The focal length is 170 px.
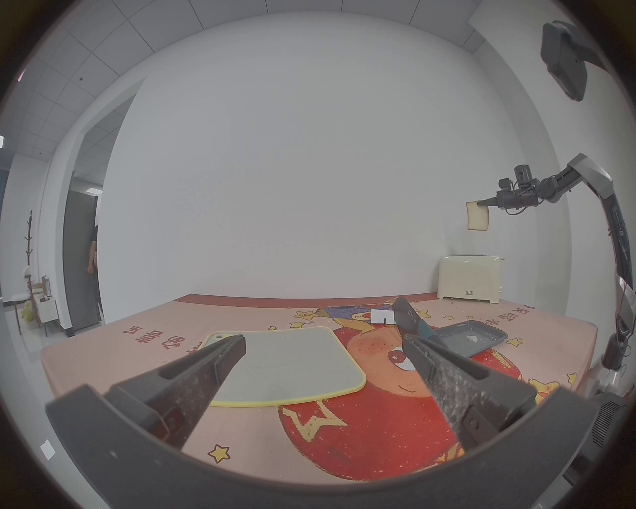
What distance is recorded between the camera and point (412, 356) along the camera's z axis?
0.08m

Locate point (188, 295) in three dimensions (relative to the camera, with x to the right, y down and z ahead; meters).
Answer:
(-0.523, 0.161, 0.571)

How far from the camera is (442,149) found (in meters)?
0.63

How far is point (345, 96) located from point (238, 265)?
0.85 metres

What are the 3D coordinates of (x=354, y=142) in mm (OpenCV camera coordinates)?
(136, -452, 614)

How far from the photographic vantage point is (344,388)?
18.1 centimetres

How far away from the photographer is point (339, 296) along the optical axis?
0.63 meters

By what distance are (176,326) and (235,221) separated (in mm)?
416

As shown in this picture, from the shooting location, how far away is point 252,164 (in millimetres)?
601

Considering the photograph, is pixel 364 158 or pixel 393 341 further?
pixel 364 158

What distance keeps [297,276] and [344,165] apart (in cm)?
45.7

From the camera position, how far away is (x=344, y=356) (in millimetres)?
257

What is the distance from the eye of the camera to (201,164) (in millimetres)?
588

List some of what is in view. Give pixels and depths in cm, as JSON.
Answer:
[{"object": "cutting board", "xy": [284, 362], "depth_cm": 23.9}]

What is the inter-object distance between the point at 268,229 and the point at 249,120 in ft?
1.60

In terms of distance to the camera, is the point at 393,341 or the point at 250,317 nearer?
the point at 393,341

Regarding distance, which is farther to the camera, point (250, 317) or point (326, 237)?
point (326, 237)

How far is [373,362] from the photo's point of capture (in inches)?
9.41
